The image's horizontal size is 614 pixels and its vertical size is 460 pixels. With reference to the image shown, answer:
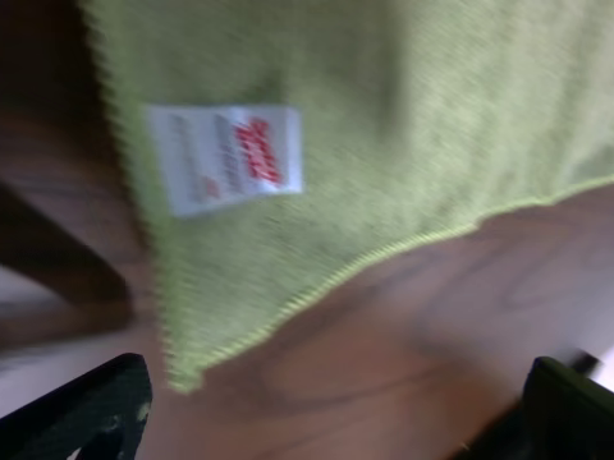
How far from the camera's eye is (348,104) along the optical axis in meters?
0.121

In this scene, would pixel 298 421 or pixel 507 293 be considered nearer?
pixel 298 421

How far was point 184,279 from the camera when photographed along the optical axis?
0.357 ft

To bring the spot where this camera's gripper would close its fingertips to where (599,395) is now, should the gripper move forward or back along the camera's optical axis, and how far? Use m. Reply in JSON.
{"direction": "back", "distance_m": 0.026}

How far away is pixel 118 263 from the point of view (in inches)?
3.90

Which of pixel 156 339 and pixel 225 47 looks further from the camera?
pixel 156 339

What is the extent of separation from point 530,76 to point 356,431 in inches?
7.43

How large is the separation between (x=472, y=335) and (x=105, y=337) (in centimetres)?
22.0

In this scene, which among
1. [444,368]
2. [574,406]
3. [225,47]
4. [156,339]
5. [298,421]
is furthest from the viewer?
[444,368]

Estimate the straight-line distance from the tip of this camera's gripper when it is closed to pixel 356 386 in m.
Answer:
0.106

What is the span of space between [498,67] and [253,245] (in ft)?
0.392

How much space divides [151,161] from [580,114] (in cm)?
22.9

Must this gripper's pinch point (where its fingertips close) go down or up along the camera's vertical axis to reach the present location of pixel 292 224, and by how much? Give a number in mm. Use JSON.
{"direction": "up", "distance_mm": 36}

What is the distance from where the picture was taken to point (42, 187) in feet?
0.274

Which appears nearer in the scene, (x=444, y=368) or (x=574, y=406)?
(x=574, y=406)

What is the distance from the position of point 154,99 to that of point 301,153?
0.042m

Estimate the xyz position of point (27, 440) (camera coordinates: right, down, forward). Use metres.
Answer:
(-0.041, 0.031, 0.063)

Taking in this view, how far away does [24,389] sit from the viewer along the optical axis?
0.098m

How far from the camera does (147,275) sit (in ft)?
0.344

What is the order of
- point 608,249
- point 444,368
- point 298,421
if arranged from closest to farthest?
1. point 298,421
2. point 444,368
3. point 608,249

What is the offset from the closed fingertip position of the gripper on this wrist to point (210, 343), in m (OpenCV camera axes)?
(-0.033, -0.002, 0.026)

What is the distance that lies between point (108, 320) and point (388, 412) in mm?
171

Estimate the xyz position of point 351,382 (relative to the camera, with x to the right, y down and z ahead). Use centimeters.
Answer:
(2.0, 6.9, 18.7)

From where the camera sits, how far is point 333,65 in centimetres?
11.2

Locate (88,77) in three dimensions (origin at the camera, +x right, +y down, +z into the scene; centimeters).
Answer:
(-4.1, -2.9, 8.0)

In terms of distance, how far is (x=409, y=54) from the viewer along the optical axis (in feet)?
0.417

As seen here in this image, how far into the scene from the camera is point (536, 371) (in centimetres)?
8.8
